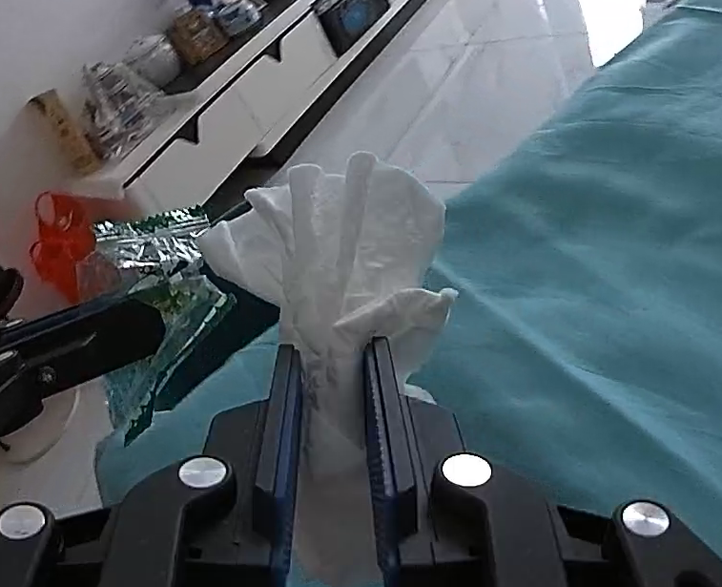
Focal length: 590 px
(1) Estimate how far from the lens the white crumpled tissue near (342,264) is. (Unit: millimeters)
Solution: ~131 mm
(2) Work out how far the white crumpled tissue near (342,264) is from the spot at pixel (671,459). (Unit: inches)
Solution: ~4.4 in
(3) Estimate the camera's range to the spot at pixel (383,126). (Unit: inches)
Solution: ~74.5 in
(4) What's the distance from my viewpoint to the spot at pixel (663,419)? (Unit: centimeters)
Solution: ~15.9 cm
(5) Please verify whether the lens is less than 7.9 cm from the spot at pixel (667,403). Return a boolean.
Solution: False
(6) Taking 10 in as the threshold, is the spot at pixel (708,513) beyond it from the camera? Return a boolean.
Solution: False
